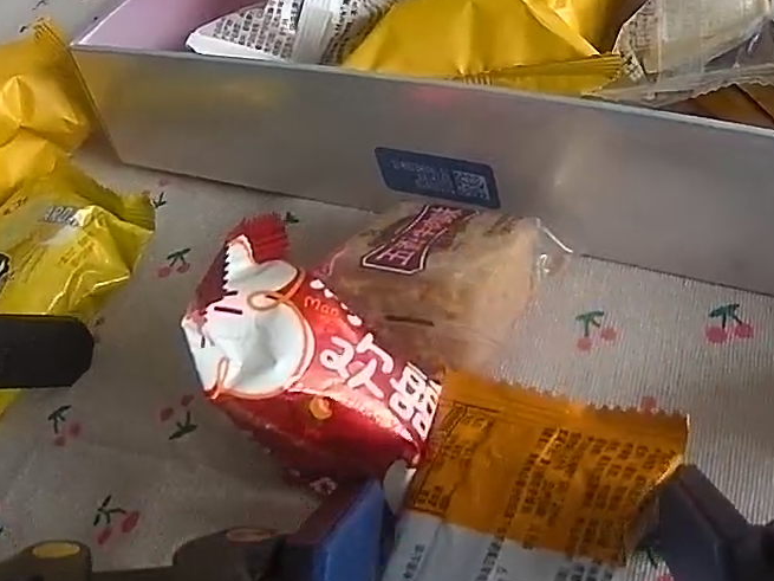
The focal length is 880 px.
Seen from the camera, of the biscuit and the orange pack at x=514, y=529 the further one is the biscuit.
In reality, the red pack at x=316, y=369 is 2.8 centimetres wide.
Judging from the image, the red pack at x=316, y=369 is about 4.7 centimetres long.
The range from the camera to the red pack at x=316, y=369 is 15.0 centimetres.
